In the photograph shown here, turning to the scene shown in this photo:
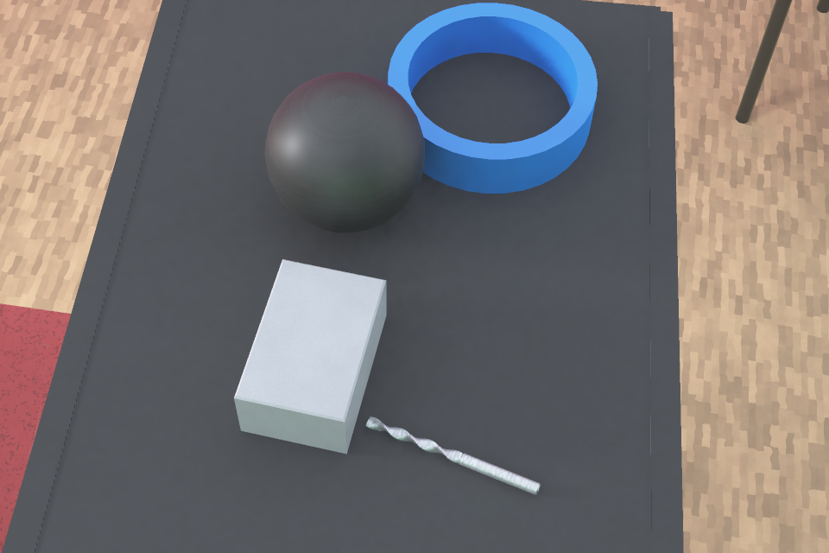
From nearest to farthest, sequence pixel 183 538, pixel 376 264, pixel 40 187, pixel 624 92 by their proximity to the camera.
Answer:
1. pixel 183 538
2. pixel 376 264
3. pixel 624 92
4. pixel 40 187

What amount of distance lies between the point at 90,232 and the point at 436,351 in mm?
1961

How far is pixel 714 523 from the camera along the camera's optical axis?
6.817 feet

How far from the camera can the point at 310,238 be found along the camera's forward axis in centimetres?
54.8

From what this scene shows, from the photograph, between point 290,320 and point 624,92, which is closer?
point 290,320

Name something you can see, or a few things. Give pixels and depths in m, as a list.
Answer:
- ball (344,152): 0.498 m

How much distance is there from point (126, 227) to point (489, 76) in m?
0.183

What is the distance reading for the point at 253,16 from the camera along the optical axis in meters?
0.620

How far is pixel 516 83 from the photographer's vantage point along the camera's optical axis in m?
0.599

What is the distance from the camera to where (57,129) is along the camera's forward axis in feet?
8.243

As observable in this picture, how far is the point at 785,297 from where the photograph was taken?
232.3 cm

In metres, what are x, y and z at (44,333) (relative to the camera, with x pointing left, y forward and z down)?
(0.349, 1.199, 0.053)

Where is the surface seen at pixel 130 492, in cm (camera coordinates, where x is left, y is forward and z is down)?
(10.7, 48.2, 8.2)

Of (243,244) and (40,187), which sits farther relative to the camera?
(40,187)

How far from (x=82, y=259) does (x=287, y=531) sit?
195.5 centimetres

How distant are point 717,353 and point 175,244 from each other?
1831mm

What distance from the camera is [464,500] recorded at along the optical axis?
1.582ft

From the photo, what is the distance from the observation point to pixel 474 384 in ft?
1.673
